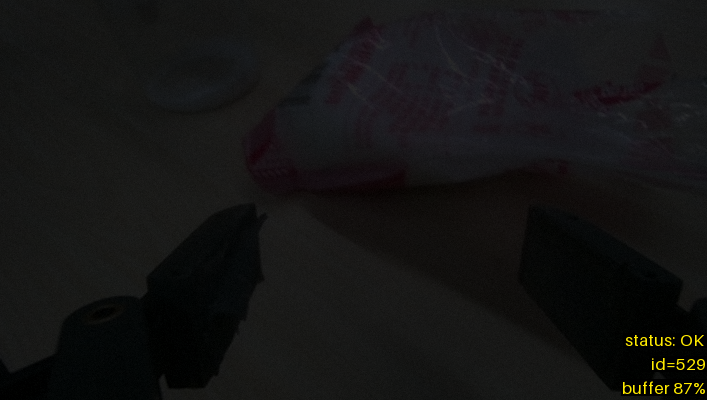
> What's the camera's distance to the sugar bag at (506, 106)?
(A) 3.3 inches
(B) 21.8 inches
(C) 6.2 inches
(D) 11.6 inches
(C) 6.2 inches
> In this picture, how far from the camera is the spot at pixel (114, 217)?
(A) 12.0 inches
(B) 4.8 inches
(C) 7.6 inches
(C) 7.6 inches
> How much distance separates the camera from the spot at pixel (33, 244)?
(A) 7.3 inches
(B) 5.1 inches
(A) 7.3 inches
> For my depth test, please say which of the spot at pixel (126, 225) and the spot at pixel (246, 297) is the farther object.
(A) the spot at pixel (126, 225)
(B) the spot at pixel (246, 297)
(A) the spot at pixel (126, 225)
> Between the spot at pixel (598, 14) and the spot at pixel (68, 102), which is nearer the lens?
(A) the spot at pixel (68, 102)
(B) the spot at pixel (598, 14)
(B) the spot at pixel (598, 14)
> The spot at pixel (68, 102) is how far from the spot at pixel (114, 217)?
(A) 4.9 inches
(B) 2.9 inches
(A) 4.9 inches
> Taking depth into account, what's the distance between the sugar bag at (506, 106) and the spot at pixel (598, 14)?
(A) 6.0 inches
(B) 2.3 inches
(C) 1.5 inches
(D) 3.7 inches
(B) 2.3 inches
